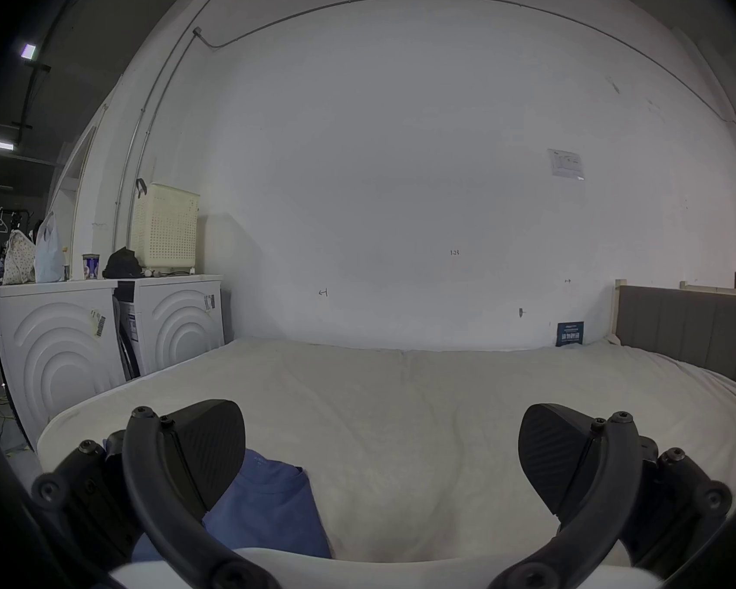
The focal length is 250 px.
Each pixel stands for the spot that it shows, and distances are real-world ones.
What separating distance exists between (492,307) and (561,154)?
943 mm

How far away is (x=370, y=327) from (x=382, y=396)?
0.549 m

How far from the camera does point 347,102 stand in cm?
112.8

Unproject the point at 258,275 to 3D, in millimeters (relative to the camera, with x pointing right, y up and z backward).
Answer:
(-623, 100, -1319)

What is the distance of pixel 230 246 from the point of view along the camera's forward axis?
53.37 inches

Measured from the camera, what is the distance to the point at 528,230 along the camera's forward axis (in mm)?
997

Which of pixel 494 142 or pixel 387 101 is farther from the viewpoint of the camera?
pixel 387 101

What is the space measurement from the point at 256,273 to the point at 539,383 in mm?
1427

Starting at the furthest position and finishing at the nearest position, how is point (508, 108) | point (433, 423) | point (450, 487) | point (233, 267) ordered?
1. point (233, 267)
2. point (508, 108)
3. point (433, 423)
4. point (450, 487)

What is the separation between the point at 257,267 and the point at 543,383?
4.730ft

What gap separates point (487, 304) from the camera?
106.8 cm

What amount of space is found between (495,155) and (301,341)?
4.590 ft

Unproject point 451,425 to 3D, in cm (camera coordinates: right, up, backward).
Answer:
(18.7, -30.6, -50.0)

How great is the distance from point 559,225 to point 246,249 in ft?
5.622

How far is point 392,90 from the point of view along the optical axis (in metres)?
1.068

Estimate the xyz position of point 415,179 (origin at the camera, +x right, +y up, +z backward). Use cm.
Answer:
(22.3, 55.4, -109.6)

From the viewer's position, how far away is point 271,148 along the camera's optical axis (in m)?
1.250

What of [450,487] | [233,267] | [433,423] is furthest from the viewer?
[233,267]

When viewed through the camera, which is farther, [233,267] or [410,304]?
[233,267]

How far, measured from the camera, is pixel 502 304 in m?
1.053

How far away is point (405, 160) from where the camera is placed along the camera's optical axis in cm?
109.6

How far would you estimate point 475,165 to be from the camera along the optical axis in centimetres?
102.5
